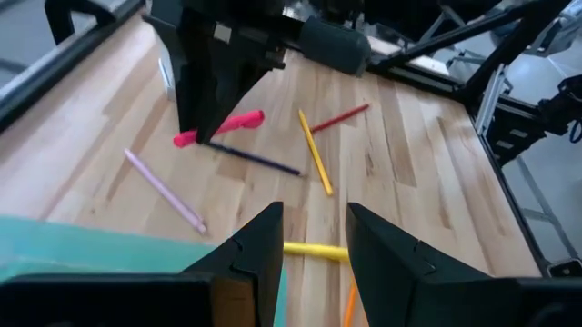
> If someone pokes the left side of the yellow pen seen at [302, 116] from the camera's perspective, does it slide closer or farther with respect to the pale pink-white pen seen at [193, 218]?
Farther.
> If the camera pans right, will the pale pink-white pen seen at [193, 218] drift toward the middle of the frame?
No.
